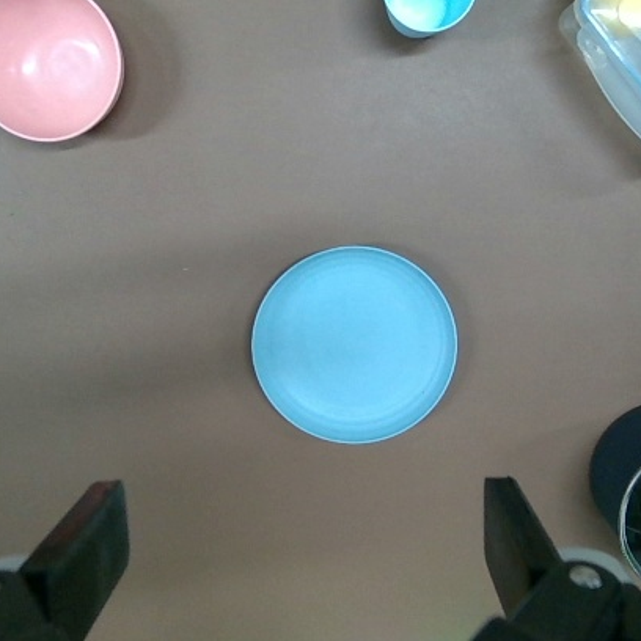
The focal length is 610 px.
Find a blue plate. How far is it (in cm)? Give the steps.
Position in the image: (352, 327)
Endpoints: (253, 344), (456, 344)
Size in pixels = 456 - 253 = 203 px
Real size: about 20.2 cm
Distance = focal length * real size / size in pixels = 610 * 20.2 / 203 = 60.7 cm
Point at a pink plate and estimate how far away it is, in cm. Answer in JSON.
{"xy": [41, 60], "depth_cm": 56.1}
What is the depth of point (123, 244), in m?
0.600
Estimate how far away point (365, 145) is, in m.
0.583
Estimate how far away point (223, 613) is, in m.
0.672
